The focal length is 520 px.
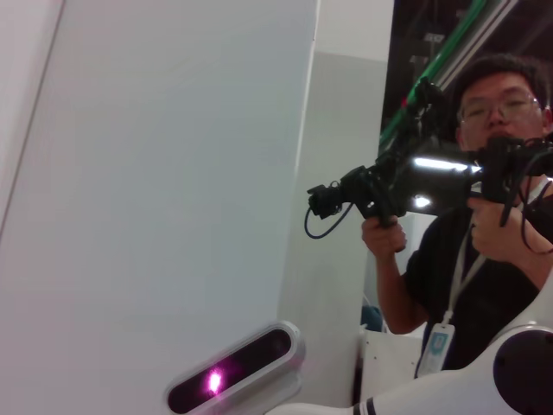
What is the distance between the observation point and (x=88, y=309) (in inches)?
28.08

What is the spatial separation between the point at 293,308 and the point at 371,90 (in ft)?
2.471

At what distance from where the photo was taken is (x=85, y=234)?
0.736 meters

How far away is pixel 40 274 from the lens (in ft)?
2.365

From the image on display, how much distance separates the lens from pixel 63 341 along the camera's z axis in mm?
702

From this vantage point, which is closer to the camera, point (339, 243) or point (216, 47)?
point (216, 47)

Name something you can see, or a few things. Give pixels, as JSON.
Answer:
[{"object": "person", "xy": [484, 260]}]

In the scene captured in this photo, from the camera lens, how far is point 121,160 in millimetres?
763

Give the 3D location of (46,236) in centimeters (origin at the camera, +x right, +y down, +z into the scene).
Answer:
(-31.0, 3.7, 73.3)

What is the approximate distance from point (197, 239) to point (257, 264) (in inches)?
3.57

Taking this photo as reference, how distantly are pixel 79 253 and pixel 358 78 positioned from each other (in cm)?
125.4

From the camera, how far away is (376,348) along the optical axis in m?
1.501

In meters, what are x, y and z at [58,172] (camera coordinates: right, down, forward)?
(-0.302, -0.053, 0.755)

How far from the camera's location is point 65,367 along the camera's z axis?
0.693m

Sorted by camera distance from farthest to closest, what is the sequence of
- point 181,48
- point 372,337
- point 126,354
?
point 372,337 → point 181,48 → point 126,354

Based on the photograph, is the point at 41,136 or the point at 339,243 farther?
the point at 339,243

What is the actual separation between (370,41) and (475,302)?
3.604ft

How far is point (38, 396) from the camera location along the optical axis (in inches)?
26.84
